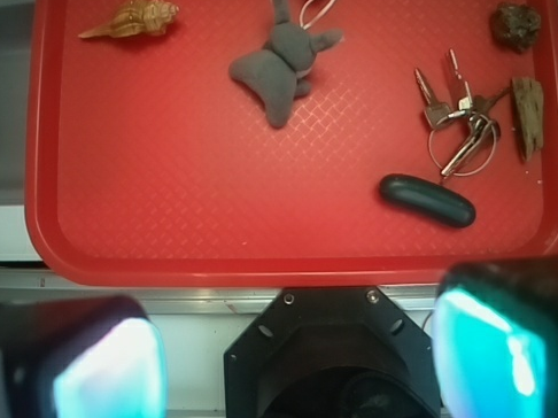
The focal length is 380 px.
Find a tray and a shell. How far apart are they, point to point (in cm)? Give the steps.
Tray: pixel (183, 216), depth ≈ 28.4 cm
Shell: pixel (133, 18), depth ≈ 27.2 cm
Gap across the image ≈ 15.0 cm
Depth gap = 28.4 - 27.2 = 1.2 cm
Distance = sqrt(gap across the image^2 + depth gap^2) = sqrt(15.0^2 + 1.2^2) = 15.0 cm
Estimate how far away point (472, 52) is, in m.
0.294
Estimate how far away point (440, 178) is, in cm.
28.9
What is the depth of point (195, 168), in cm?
28.6
